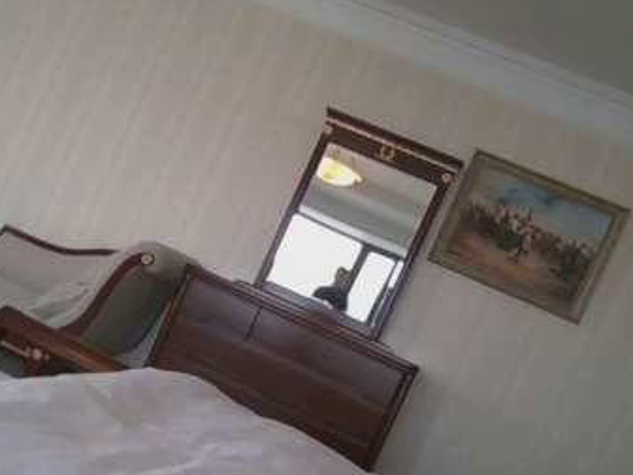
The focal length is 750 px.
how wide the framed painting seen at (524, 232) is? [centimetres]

Looks like 77.3 cm.

